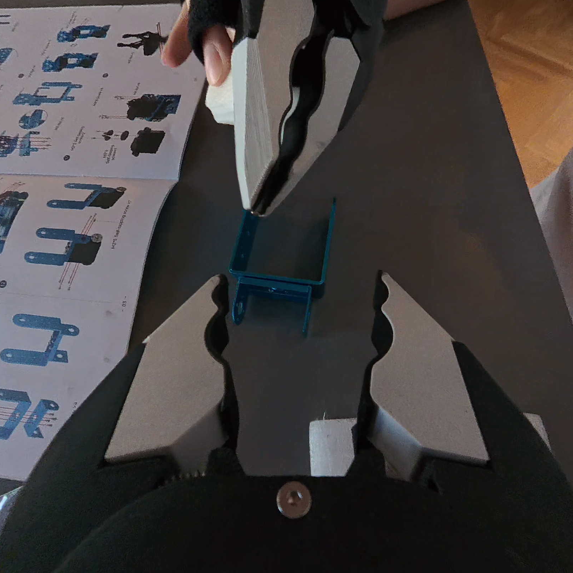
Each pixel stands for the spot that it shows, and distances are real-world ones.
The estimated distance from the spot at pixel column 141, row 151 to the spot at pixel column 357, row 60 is 0.175 m.
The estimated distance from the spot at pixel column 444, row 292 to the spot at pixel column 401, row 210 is 0.064 m.
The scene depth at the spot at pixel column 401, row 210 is 0.197 m.
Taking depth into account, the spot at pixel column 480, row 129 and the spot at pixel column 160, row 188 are 0.242 m apart.
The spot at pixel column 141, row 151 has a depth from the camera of 0.241 m.
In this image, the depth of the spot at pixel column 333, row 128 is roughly 0.156 m.
